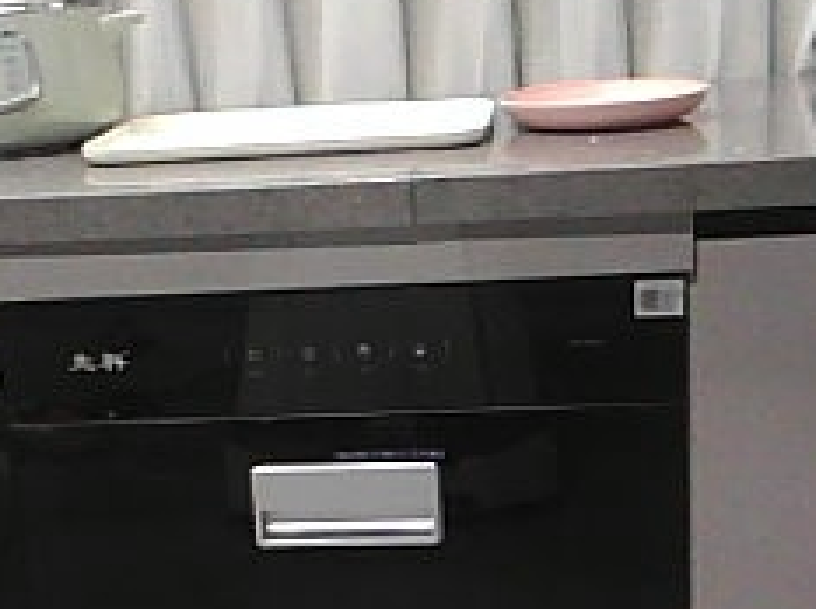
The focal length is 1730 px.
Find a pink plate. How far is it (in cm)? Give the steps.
Position in the image: (565, 106)
Edges: (509, 109), (702, 100)
Span in pixels = √((702 - 509)² + (109 - 100)²) = 193 px
True span ≈ 17.4 cm
Distance = focal length × true span / span in pixels = 1730 × 17.4 / 193 = 156.0 cm
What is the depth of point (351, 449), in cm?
149.2
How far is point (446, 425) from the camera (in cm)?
147.6
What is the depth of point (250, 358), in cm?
147.3
